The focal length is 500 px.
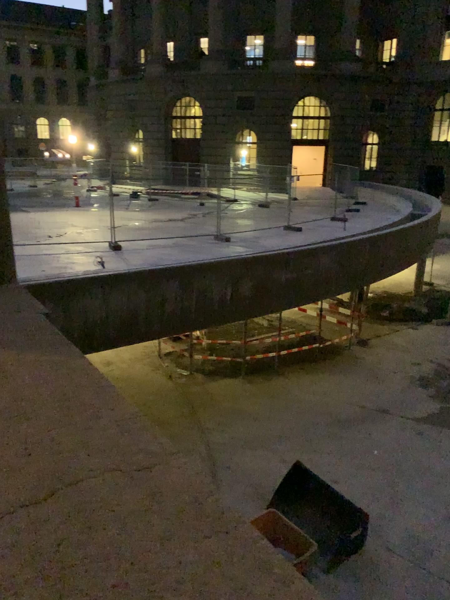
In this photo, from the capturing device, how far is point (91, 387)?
105cm

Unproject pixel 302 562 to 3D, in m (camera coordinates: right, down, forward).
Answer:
(0.10, 0.34, 0.63)

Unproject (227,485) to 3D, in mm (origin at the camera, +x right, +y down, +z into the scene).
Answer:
(5, 297, 769)

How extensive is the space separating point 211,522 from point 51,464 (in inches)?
11.0

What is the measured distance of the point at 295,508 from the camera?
704mm

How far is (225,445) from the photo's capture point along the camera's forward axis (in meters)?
0.91

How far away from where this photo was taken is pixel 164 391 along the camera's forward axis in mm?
1116

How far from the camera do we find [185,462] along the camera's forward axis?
81 cm

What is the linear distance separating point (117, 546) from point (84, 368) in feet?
1.86

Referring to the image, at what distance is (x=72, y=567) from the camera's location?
1.96ft

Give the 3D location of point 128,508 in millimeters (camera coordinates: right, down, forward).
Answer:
(-132, 298, 688)

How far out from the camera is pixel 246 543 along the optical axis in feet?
2.11

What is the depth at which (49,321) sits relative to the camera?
1461mm

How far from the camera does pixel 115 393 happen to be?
1034 mm
